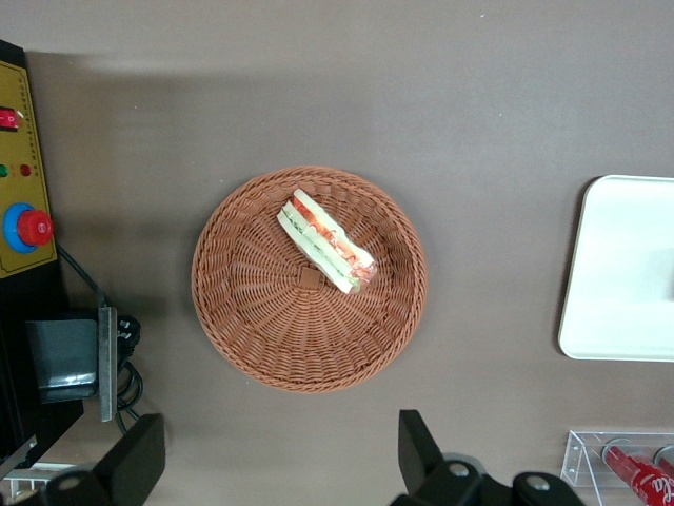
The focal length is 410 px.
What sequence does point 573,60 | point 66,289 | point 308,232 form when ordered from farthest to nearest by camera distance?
point 66,289, point 573,60, point 308,232

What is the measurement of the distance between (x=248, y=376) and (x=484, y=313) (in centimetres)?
35.8

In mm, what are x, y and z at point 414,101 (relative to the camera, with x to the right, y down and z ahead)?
(96, -201, 523)

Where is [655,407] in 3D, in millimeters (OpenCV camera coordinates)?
(490, 231, 632)

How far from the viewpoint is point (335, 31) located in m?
0.503

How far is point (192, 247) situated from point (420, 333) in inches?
13.54

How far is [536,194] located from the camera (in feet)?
1.816

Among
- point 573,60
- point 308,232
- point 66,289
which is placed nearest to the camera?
point 308,232

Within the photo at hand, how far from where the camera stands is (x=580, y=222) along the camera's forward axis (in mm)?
561

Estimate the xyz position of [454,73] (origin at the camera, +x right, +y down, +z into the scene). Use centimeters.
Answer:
(14.6, -23.5, 51.7)

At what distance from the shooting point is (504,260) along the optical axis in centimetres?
57.3

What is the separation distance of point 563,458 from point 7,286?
808mm

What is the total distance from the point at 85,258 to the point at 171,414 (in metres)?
0.259

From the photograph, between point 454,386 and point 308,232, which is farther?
point 454,386

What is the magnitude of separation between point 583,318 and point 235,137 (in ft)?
1.813

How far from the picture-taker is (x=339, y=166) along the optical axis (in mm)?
538

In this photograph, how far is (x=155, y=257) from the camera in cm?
55.8

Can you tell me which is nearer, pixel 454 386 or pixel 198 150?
pixel 198 150

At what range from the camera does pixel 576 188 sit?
0.553 m

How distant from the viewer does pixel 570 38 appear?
512 mm

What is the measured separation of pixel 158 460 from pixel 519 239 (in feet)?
1.765

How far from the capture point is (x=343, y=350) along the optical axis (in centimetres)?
57.4

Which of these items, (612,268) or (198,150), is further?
(612,268)
